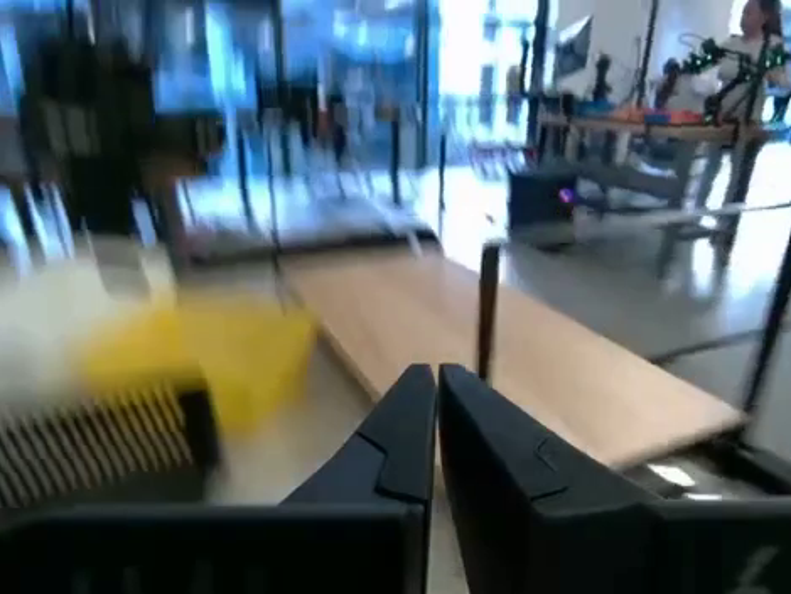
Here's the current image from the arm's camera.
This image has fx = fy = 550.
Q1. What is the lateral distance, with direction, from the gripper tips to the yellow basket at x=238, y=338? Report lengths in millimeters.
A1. 155 to the left

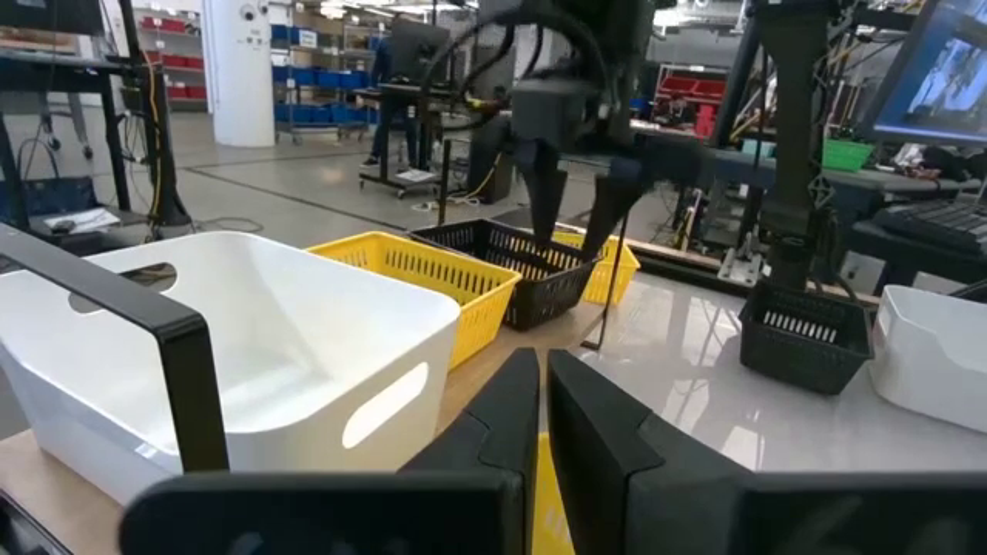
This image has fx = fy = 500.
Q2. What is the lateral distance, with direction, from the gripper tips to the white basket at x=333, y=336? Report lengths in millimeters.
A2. 122 to the left

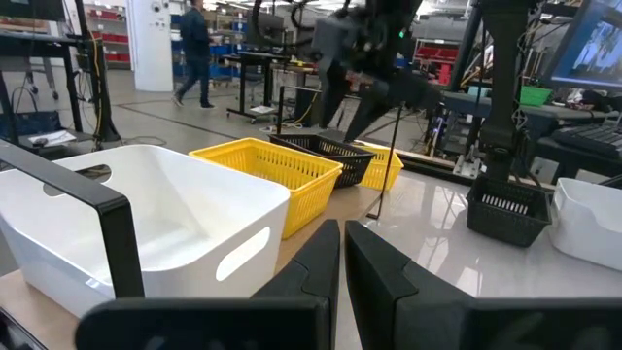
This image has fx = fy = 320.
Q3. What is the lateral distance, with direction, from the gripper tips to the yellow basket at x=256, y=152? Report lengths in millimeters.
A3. 108 to the left

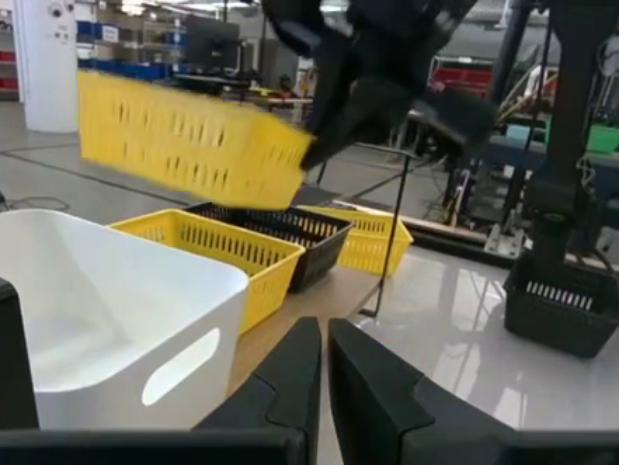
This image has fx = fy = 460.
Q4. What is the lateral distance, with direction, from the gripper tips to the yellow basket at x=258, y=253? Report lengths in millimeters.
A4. 36 to the left

